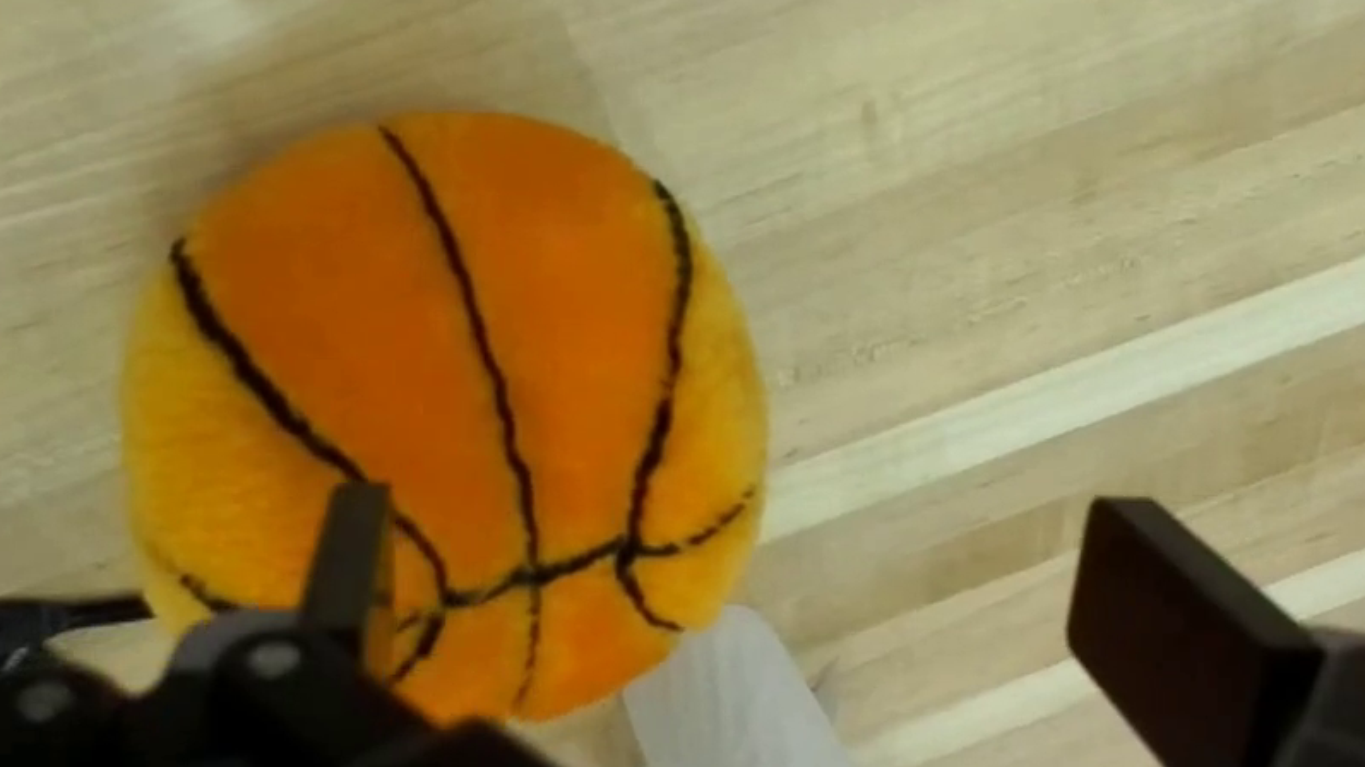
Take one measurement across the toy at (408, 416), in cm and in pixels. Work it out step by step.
Real size ≈ 12.4 cm
Edges: (125, 416), (764, 416)
Size in the image = 764 − 125 = 639 px
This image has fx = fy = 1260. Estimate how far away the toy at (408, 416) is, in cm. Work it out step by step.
Depth = focal length × real size / size in the image = 1260 × 12.4 / 639 = 24.5 cm
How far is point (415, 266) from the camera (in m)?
0.226
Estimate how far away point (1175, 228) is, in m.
0.358
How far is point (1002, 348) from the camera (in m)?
0.366
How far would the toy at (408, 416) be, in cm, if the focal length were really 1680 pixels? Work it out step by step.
Depth = focal length × real size / size in the image = 1680 × 12.4 / 639 = 32.6 cm
